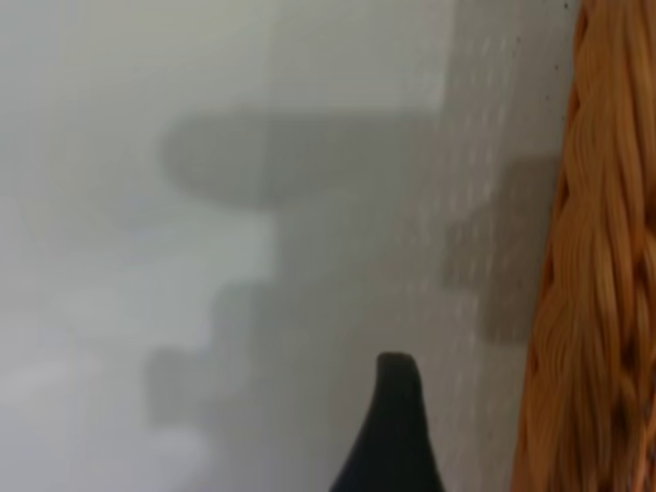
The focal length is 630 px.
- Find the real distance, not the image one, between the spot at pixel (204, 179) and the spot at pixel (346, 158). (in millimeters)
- They're about 46 millimeters apart.
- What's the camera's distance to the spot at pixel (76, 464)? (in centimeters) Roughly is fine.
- 20 centimeters or so.
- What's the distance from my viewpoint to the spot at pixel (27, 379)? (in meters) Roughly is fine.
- Roughly 0.20 meters from the viewpoint.
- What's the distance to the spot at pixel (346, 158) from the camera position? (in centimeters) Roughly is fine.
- Maybe 20 centimeters.
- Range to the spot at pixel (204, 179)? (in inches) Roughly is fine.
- It's roughly 8 inches from the lens.
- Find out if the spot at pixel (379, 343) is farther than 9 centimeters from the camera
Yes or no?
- yes
